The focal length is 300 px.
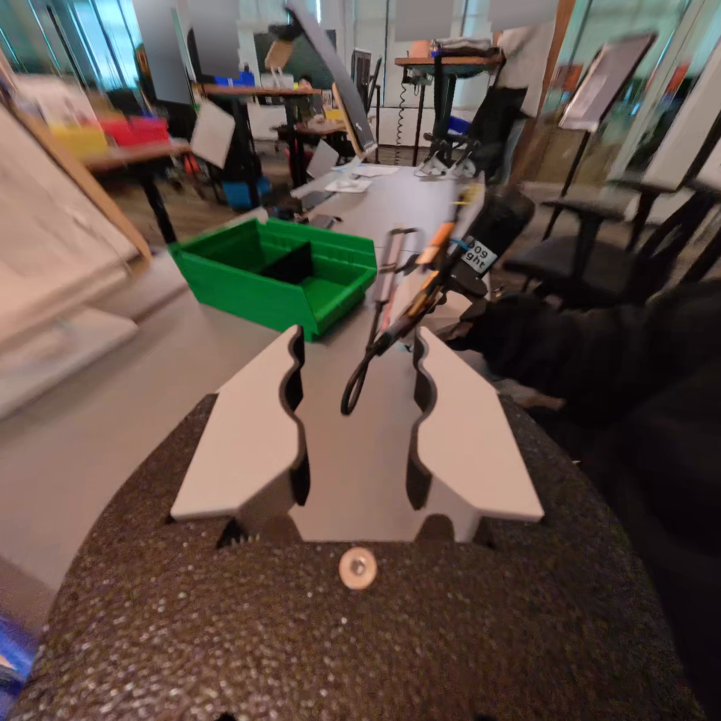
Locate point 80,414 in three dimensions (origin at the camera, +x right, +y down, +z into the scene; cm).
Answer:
(-34.1, 6.5, 36.9)

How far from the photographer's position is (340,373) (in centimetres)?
42.9

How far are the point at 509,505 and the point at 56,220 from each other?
22.35 inches

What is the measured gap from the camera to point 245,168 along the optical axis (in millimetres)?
3151

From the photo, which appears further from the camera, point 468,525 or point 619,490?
point 619,490

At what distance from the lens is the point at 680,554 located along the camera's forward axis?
0.761 ft

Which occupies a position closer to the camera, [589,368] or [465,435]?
[465,435]

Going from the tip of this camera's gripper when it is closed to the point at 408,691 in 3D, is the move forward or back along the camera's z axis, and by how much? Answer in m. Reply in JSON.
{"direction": "back", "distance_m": 0.114}

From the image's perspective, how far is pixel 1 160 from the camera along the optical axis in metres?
0.354

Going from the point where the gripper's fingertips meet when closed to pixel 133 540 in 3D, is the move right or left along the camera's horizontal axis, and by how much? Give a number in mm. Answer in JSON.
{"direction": "left", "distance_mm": 43}

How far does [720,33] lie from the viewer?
122.71 inches

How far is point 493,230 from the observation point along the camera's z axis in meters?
0.297

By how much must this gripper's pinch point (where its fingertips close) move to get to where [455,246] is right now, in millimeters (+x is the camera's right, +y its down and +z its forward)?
(71, -71, 72)

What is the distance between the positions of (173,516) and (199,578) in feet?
0.058

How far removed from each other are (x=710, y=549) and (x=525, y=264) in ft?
3.760

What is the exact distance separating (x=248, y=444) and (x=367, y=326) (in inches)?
17.70

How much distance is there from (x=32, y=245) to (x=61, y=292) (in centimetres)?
5.9

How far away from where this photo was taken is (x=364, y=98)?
6.604 ft

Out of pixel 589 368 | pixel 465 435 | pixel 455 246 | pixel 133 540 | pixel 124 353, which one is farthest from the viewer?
pixel 124 353

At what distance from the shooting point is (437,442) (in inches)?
3.04

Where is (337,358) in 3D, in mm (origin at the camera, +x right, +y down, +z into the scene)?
(-35, -3, 454)

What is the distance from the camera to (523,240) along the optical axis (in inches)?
107.77

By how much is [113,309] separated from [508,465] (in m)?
0.688

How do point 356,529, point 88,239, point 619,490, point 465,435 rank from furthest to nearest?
1. point 88,239
2. point 619,490
3. point 356,529
4. point 465,435

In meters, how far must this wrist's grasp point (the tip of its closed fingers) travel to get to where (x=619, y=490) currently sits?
0.327

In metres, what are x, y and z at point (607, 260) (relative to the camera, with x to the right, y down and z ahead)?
(0.944, -0.381, 1.156)

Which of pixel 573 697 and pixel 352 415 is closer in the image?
pixel 573 697
